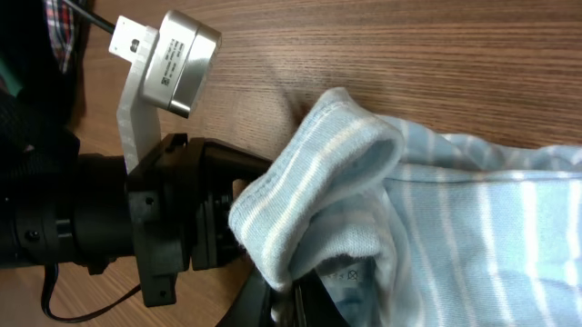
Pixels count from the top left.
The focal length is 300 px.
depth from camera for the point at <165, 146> 16.6 cm
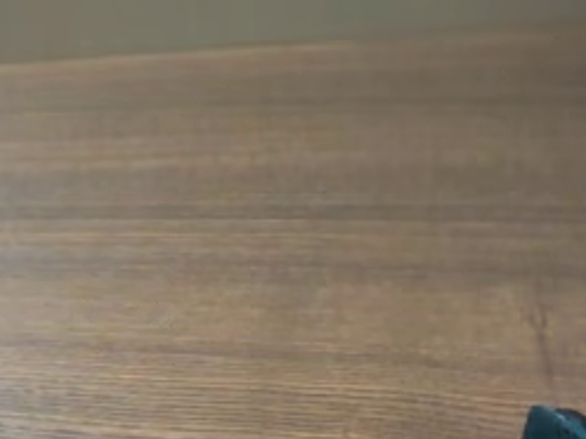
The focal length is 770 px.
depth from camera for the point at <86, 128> 51.2 cm
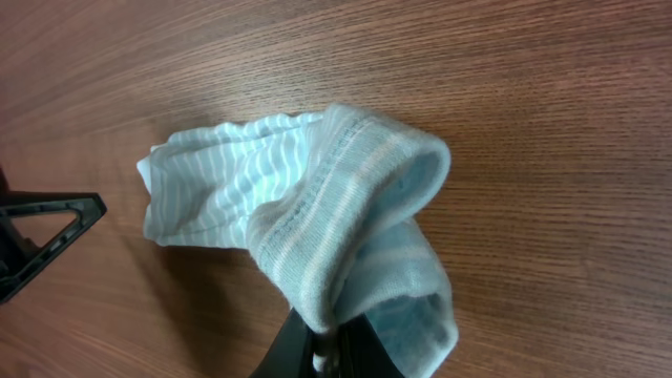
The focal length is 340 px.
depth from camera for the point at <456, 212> 18.0 cm
